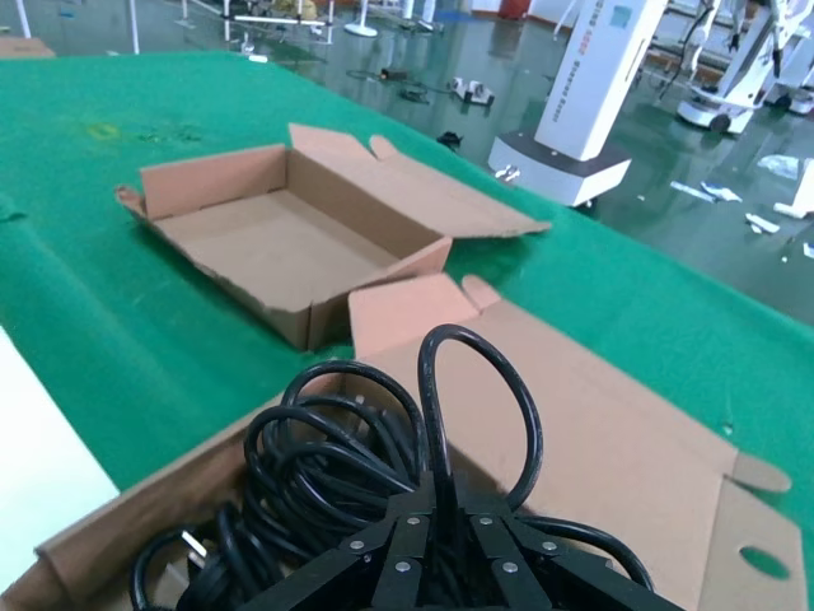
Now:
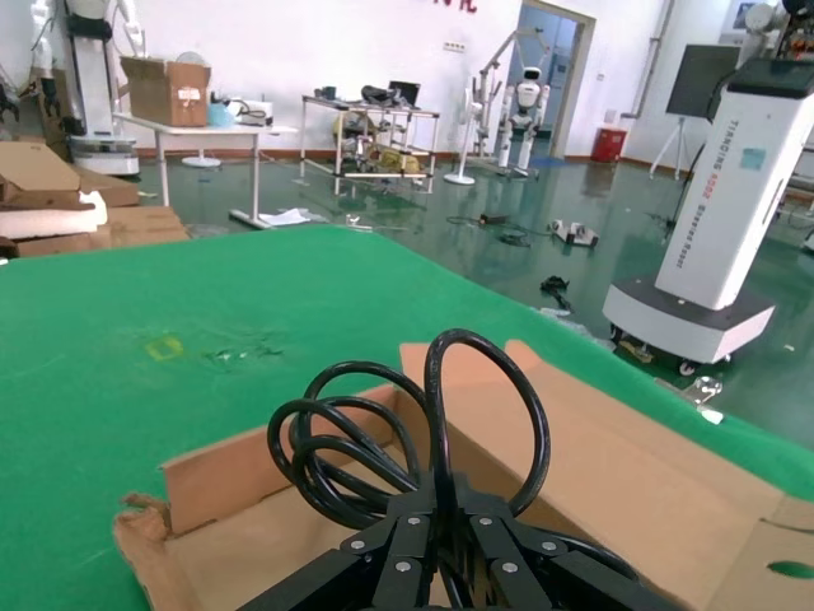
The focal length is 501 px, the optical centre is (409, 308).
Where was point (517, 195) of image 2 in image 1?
[421, 51]
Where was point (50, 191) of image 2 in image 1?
out of view
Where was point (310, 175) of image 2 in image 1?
[195, 15]
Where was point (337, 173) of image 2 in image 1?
[226, 15]
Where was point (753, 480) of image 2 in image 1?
[517, 214]
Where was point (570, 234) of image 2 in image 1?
[468, 93]
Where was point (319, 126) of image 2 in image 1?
out of view
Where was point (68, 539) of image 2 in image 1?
[78, 221]
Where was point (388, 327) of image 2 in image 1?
[282, 128]
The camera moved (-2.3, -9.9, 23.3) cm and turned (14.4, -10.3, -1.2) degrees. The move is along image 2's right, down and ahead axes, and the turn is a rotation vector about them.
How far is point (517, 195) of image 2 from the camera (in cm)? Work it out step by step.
Same point in image 1: (421, 51)
Lens distortion: small
With the camera's turn undone = (421, 51) rotated by (-14.4, 10.3, 1.2) degrees = (512, 193)
Parallax in x = 512 - 517 = -5 px, too small to triangulate
Depth by eye ≈ 519.9 cm
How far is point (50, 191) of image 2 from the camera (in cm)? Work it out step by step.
Same point in image 1: out of view, so can't triangulate
Depth by eye ≈ 169.9 cm
